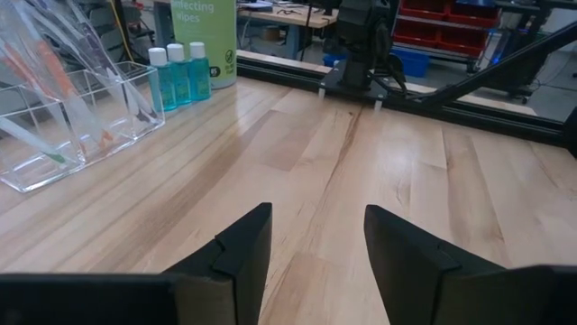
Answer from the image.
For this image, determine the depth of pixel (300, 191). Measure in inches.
About 12.7in.
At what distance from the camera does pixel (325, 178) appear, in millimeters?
Somewhere near 346mm.
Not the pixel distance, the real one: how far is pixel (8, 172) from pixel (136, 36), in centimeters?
My estimate is 319.4cm.
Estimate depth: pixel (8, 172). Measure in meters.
It's 0.304m away.
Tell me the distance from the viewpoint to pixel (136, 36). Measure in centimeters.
Estimated at 292.9cm.
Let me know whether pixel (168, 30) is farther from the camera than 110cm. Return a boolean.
true
